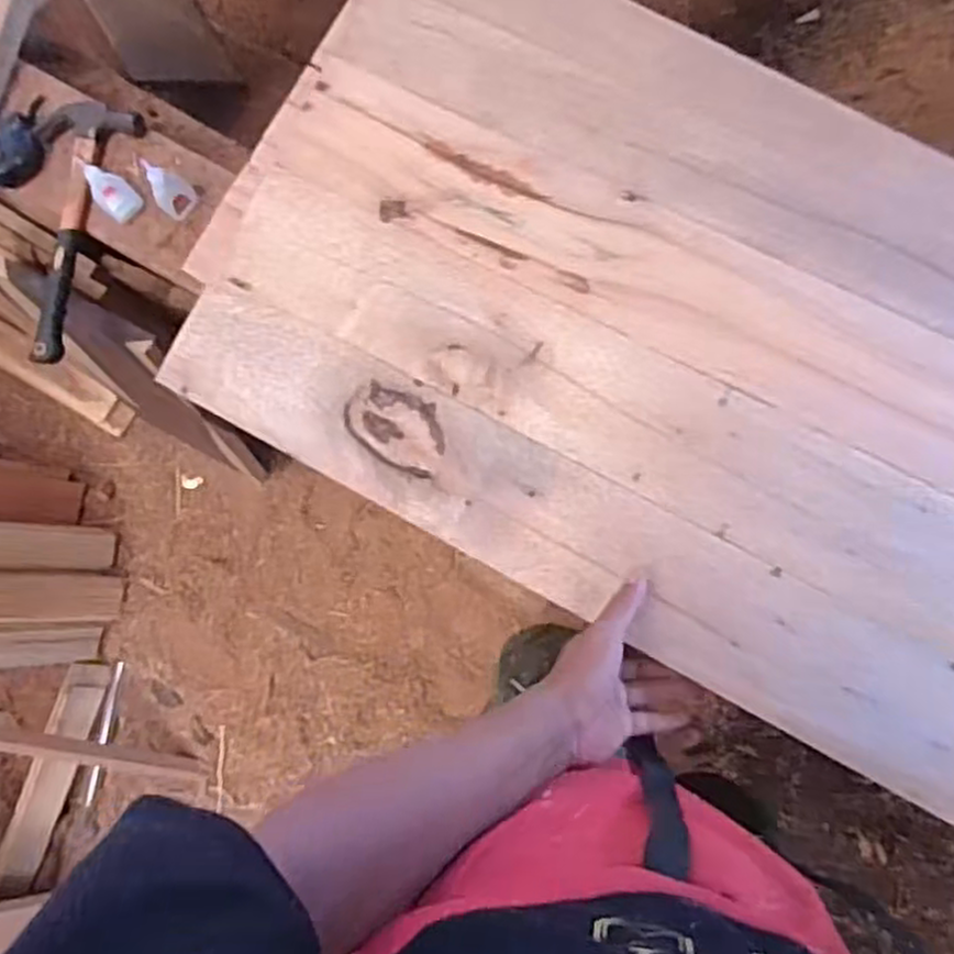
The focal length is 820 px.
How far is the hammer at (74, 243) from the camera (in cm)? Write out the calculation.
Edges: (126, 113), (34, 363)
Real size parallel to the image plane ≈ 27.3 cm
Apparent size = √((126 − 34)² + (363 − 113)²) = 266 px
Depth = focal length × real size ÷ apparent size = 820 × 27.3 ÷ 266 = 84.2 cm
